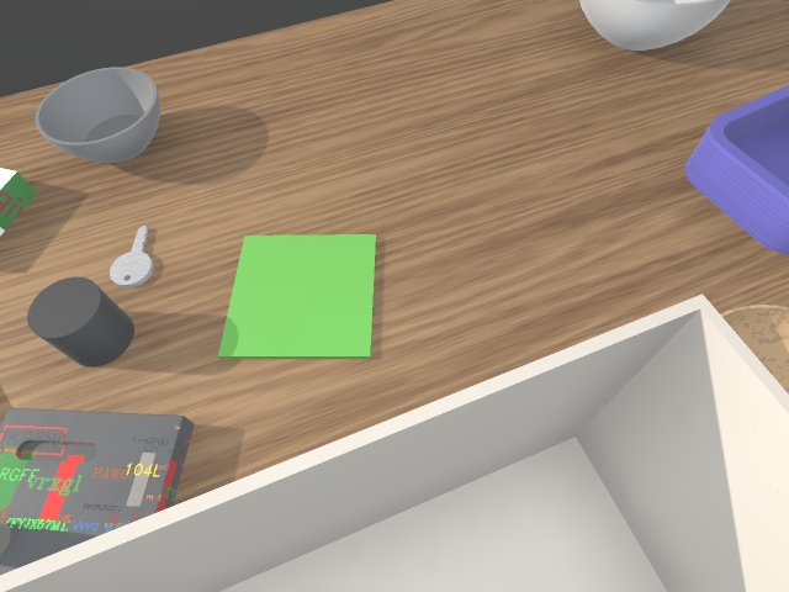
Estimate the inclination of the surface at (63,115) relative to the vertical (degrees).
25 deg
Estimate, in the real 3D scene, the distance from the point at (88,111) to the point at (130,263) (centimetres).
14.7 cm
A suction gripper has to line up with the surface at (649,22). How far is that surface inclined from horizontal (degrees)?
76 deg
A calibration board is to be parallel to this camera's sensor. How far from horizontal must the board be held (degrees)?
31 deg
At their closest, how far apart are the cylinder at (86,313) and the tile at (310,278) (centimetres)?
5.4 cm
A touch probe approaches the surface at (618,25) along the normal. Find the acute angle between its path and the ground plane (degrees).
24 deg
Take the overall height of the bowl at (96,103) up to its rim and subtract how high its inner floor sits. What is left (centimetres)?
2.9 cm
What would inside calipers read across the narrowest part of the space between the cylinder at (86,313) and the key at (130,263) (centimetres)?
1.6 cm
